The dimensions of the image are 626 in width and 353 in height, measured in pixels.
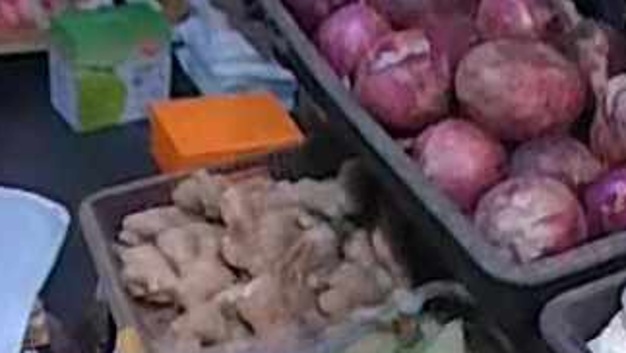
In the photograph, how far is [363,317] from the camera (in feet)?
3.852

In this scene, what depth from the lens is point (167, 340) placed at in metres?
1.187

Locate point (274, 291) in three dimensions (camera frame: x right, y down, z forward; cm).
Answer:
(-3.9, 11.7, 118.7)

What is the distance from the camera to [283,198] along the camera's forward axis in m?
1.268

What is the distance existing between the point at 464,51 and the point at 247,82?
1526 millimetres

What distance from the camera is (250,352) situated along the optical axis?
1.159 meters

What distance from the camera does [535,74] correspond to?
1.006 metres

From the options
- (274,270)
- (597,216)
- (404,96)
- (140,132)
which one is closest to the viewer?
(597,216)

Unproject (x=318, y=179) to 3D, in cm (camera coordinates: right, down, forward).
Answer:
(0.7, 0.3, 133.3)

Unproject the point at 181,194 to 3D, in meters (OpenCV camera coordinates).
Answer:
(-0.149, 0.021, 1.325)

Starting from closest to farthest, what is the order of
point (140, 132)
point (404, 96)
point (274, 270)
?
point (404, 96)
point (274, 270)
point (140, 132)

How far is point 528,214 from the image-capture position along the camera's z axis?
907 millimetres

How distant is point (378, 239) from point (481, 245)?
12.97 inches

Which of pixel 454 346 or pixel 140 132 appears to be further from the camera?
pixel 140 132

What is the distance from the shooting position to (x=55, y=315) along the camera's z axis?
1.677 m

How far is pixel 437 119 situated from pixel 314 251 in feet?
0.870

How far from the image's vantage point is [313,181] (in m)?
1.318

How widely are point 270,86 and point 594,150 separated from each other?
162.9 cm

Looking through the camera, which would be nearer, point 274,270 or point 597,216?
point 597,216

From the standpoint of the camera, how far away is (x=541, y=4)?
1071mm

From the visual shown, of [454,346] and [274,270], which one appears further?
[274,270]

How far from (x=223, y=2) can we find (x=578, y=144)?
1900 millimetres

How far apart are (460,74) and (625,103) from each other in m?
0.140
